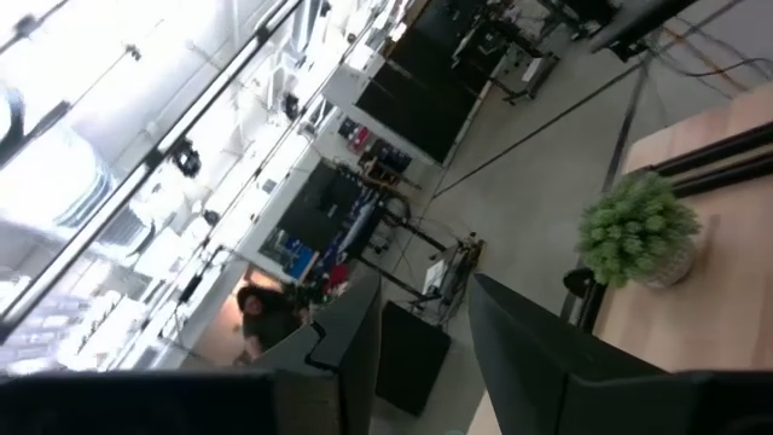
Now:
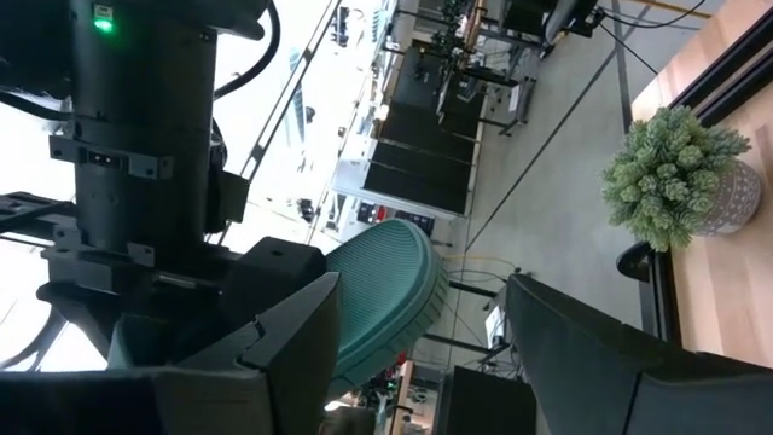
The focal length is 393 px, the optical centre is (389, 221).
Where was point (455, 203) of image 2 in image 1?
[438, 150]
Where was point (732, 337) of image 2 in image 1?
hidden
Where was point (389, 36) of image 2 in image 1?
out of view
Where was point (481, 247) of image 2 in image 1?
[447, 200]
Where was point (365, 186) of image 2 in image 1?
[357, 103]
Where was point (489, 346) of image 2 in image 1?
[423, 292]
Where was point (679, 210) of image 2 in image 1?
[628, 261]
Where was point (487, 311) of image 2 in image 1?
[432, 261]
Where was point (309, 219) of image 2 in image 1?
[291, 117]
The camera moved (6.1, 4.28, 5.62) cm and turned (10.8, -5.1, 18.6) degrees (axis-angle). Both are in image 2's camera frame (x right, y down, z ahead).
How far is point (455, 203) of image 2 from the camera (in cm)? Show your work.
Match in image 1: (438, 150)
Lens distortion: small
Without the rotation = (438, 150) rotated by (-10.8, 5.1, -18.6) degrees = (459, 206)
Disparity in x = 459 - 455 = 4 px, too small to triangulate
Depth ~ 523.5 cm
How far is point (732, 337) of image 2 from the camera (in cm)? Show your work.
Match in image 1: hidden, so can't triangulate
Depth ~ 40.4 cm
